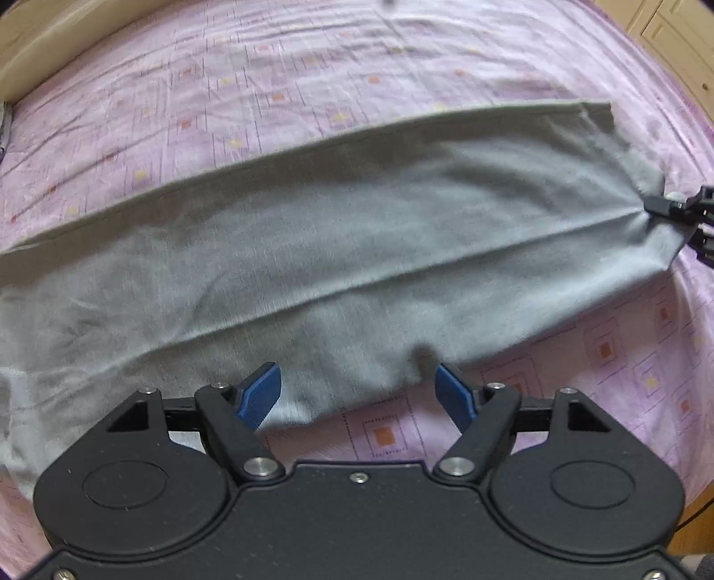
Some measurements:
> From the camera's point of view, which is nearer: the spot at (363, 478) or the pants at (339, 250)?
the spot at (363, 478)
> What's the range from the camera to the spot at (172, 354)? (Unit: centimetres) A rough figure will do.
approx. 17 cm
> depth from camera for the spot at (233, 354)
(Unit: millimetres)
approx. 175 mm
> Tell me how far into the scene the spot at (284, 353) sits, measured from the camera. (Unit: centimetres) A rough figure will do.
approx. 18 cm
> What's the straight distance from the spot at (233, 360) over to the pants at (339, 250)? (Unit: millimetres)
approx. 89 mm
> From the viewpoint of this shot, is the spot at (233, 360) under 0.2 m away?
yes
